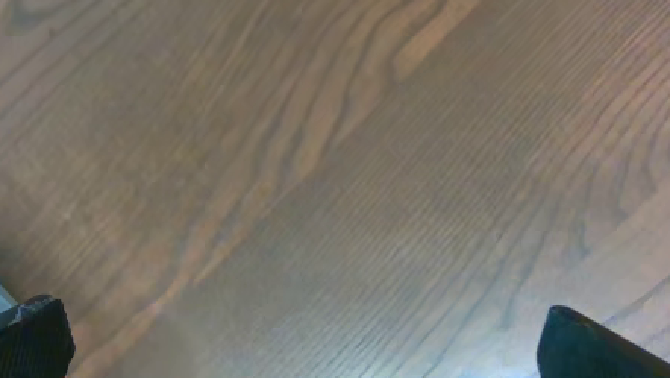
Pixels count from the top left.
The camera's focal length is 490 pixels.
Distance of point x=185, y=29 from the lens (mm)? 376 mm
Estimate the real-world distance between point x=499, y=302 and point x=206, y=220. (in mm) 223 mm
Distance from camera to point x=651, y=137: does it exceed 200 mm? yes
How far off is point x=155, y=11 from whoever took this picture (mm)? 378 mm
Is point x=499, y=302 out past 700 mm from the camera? no
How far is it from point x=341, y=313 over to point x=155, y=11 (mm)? 277 mm
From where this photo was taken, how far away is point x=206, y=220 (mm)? 377 mm
